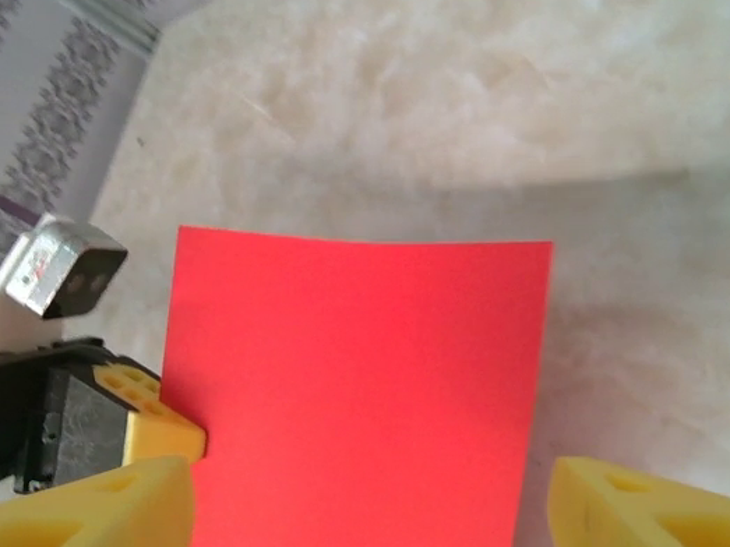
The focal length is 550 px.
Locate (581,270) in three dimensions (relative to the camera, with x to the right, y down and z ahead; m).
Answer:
(0.109, -0.002, 0.276)

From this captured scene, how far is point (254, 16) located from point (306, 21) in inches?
4.33

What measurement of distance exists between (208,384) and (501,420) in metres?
0.14

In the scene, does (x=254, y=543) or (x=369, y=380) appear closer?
(x=369, y=380)

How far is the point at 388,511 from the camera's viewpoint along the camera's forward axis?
0.21 meters

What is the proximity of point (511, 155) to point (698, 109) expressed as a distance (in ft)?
0.32

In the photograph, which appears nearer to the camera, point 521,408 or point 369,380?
point 521,408

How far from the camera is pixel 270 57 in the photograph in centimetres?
55.9

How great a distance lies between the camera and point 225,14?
66.9cm

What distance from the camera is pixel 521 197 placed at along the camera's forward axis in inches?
12.34

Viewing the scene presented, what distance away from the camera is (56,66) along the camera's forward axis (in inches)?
29.38

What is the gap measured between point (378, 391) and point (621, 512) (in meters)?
0.15

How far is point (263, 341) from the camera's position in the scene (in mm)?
244

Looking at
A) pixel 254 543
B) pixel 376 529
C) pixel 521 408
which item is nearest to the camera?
pixel 521 408

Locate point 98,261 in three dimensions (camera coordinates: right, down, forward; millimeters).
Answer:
(-124, -6, 256)

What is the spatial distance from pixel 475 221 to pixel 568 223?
0.189 feet

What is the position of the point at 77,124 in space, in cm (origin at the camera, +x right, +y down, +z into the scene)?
(-40.5, -21.0, 77.1)

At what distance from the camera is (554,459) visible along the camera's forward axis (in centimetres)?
25.3

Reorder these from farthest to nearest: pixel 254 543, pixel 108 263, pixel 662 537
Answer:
pixel 108 263, pixel 254 543, pixel 662 537

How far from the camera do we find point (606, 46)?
1.023ft

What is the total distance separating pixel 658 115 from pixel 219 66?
49.9 cm

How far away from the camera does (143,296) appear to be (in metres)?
0.55

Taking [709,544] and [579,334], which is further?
[579,334]
